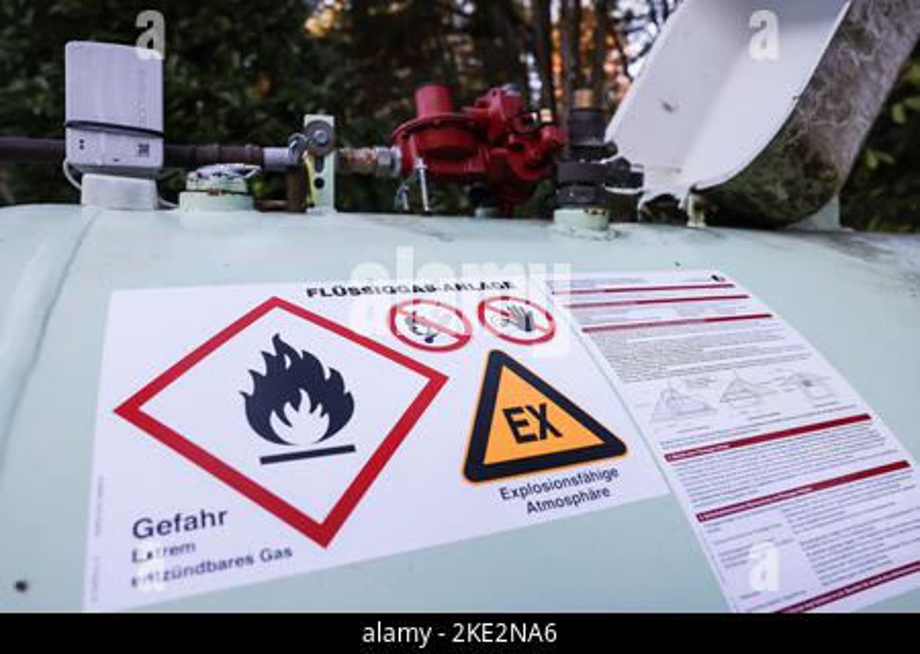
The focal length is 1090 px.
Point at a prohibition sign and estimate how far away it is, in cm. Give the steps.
Pixel: (430, 325)
Edge pixels: (391, 317), (471, 334)
Span in the image = √((471 − 391)² + (334 − 317)²) = 82 px
Physical span ≈ 9.4 cm
Distance = focal length × physical span ÷ span in the image = 1090 × 9.4 ÷ 82 = 125.0 cm
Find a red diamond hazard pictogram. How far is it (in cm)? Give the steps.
Pixel: (287, 413)
Edge pixels: (115, 409), (418, 417)
Span in the image = √((418 − 115)² + (417 − 409)²) = 303 px
Physical span ≈ 30.8 cm
Distance = focal length × physical span ÷ span in the image = 1090 × 30.8 ÷ 303 = 110.8 cm
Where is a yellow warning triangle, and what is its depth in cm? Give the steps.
Pixel: (530, 426)
Edge pixels: (477, 411), (624, 452)
Span in the image = √((624 − 477)² + (452 − 411)²) = 153 px
Physical span ≈ 16.6 cm
Distance = focal length × physical span ÷ span in the image = 1090 × 16.6 ÷ 153 = 118.3 cm
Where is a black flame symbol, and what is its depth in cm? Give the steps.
Pixel: (289, 391)
Edge pixels: (242, 393), (352, 399)
Span in the image = √((352 − 242)² + (399 − 393)²) = 110 px
Physical span ≈ 11.5 cm
Distance = focal length × physical span ÷ span in the image = 1090 × 11.5 ÷ 110 = 114.0 cm
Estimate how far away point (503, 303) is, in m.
1.325
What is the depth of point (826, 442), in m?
1.290
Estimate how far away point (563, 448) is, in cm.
117.9
